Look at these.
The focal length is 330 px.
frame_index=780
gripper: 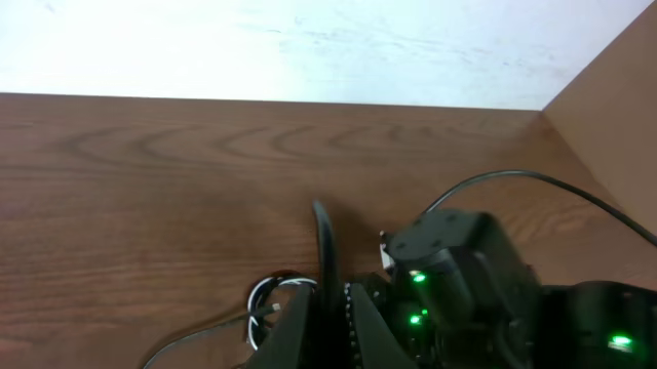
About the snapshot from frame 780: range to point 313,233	489 mm
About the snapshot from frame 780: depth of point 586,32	726 mm
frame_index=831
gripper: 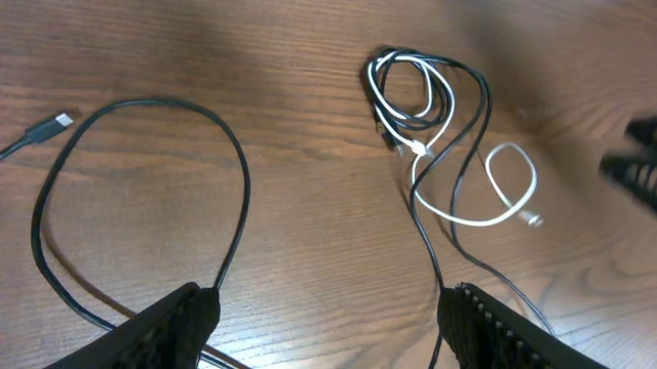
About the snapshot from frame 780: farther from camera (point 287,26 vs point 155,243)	point 287,26
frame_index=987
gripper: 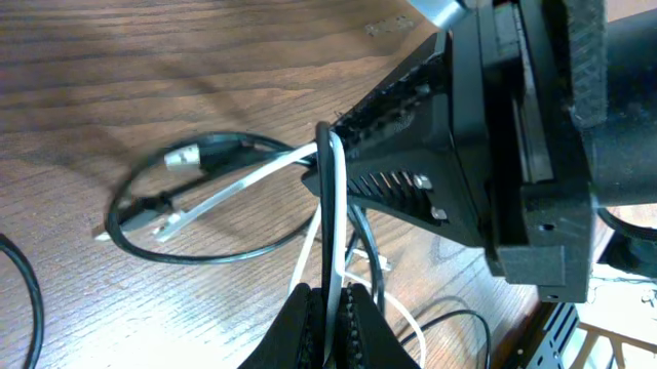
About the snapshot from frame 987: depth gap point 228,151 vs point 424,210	117 mm
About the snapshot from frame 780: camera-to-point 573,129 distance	875 mm
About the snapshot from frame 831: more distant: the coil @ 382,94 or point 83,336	the coil @ 382,94
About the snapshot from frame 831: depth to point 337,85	337 mm
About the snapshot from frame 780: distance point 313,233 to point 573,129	801 mm
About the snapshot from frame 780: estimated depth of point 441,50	644 mm
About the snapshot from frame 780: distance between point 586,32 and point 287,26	672 mm
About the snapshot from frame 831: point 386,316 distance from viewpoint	327 mm
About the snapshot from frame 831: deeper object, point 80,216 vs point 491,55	point 491,55
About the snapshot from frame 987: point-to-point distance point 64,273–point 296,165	171 mm
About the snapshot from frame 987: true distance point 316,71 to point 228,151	118 mm
